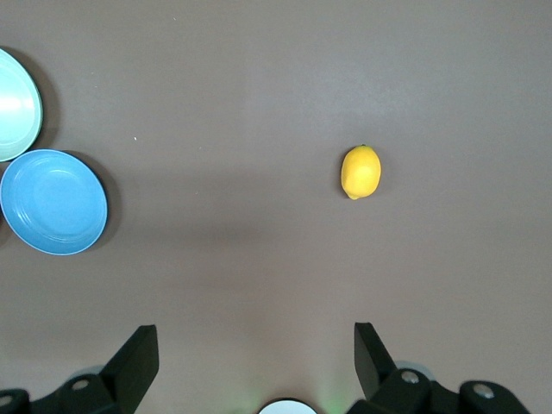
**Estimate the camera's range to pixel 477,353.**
~668 mm

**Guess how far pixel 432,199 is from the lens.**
~597 mm

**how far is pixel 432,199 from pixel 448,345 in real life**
~307 mm

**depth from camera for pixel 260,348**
~687 mm

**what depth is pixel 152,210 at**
~625 mm

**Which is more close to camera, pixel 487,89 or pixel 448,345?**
Pixel 487,89

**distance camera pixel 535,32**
~525 mm

